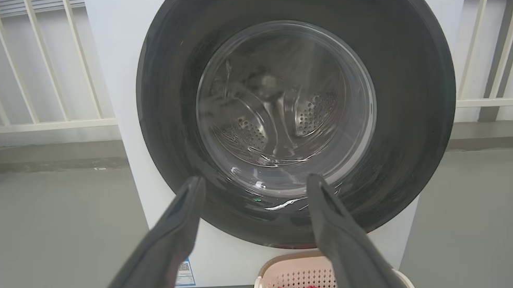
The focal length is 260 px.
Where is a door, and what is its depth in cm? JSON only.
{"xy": [416, 90], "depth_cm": 39.2}
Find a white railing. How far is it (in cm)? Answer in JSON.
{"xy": [24, 126], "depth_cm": 133.2}
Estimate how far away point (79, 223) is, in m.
0.917
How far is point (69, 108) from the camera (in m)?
1.321
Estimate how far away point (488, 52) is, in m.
1.331
